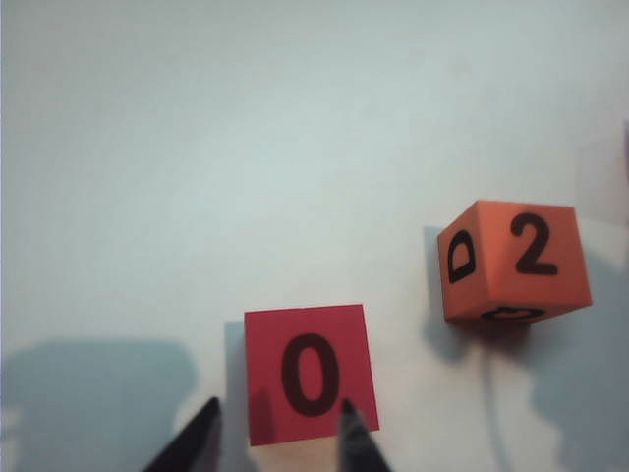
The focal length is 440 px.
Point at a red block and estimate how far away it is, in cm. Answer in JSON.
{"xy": [307, 353], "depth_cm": 18.1}
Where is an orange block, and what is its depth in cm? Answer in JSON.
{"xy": [512, 263], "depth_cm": 20.9}
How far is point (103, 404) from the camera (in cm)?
20.8
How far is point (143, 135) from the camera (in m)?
0.261
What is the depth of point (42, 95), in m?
0.260
